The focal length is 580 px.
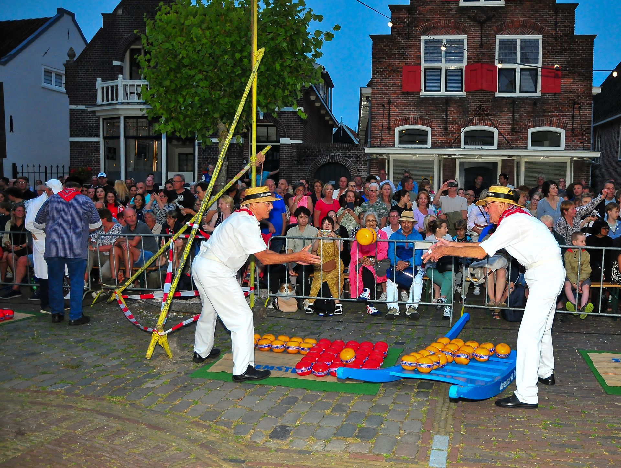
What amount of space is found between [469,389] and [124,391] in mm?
3487

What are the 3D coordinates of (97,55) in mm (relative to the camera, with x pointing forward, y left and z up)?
(23781, 8782, 7337)

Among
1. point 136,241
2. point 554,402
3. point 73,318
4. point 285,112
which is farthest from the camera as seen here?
point 285,112

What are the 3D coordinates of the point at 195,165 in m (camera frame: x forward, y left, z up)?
(22.78, 4.53, 2.69)

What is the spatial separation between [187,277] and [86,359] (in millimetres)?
3077

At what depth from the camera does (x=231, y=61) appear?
31.5 ft

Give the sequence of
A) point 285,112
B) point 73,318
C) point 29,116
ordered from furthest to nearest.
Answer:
point 29,116, point 285,112, point 73,318

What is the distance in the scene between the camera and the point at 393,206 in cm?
1090

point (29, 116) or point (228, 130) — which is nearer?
point (228, 130)

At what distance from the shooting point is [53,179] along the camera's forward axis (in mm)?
8656

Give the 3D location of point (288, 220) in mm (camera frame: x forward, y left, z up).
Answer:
(11594, 432, 266)

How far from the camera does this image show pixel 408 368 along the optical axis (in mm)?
6160

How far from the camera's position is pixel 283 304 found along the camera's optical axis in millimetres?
9625

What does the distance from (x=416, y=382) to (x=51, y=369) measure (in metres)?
4.18

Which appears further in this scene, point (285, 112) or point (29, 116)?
point (29, 116)

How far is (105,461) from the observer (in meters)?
4.54

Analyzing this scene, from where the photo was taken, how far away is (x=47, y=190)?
927 centimetres

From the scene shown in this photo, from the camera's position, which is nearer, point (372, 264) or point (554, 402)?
point (554, 402)

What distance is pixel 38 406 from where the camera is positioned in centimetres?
564

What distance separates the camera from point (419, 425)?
17.1ft

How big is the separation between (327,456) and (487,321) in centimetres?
524

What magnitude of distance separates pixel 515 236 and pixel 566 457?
2.07m

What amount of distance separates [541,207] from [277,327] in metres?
5.63
